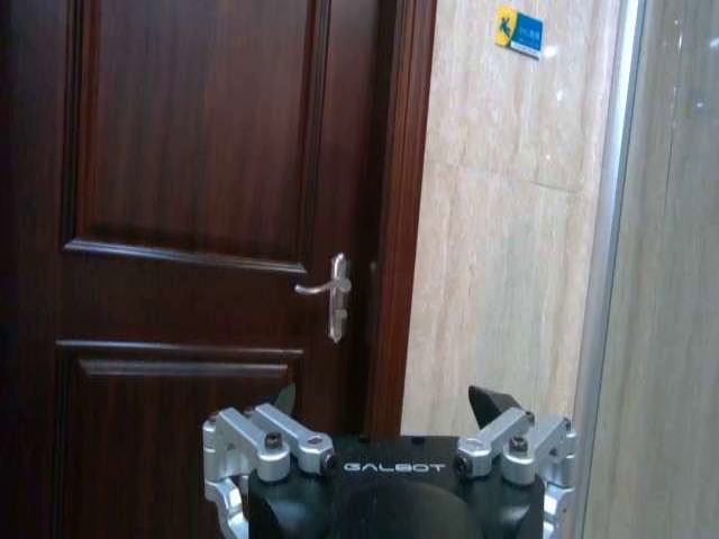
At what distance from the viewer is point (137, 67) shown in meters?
0.731

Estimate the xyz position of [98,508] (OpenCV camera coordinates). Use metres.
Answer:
(-0.563, 0.369, 0.766)

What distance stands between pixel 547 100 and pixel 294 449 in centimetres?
96.4

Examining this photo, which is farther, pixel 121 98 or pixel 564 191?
pixel 564 191

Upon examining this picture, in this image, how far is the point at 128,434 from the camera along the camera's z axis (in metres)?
0.770

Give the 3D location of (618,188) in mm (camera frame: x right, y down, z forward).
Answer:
(631, -160, 924)

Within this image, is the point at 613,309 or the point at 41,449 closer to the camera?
the point at 41,449

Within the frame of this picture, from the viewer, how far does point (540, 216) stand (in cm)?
91.6

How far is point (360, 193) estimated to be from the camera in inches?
34.25

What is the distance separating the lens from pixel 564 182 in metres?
0.928

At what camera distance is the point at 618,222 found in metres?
0.927

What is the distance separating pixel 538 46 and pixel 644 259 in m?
0.523

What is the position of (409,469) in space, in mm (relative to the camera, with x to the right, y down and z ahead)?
(16, 57, 141)

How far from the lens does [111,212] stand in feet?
2.413

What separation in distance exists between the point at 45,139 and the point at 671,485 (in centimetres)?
165.6

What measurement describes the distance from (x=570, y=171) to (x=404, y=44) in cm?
49.2

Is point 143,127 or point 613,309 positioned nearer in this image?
point 143,127

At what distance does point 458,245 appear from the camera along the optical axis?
857 millimetres

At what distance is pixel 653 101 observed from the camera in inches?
37.46

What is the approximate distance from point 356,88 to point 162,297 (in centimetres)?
55.0

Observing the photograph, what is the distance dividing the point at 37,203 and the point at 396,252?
0.695 m
